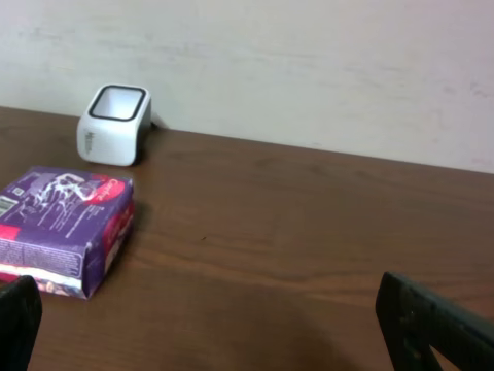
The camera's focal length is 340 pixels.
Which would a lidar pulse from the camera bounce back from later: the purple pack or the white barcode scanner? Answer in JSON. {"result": "the white barcode scanner"}
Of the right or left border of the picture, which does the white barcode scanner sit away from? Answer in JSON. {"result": "right"}
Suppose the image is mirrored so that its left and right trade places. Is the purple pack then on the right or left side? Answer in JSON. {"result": "right"}
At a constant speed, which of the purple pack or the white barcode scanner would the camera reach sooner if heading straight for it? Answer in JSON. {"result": "the purple pack"}
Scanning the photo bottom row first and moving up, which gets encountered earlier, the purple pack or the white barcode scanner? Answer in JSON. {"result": "the purple pack"}
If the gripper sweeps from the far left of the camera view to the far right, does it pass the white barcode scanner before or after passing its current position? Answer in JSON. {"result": "before"}
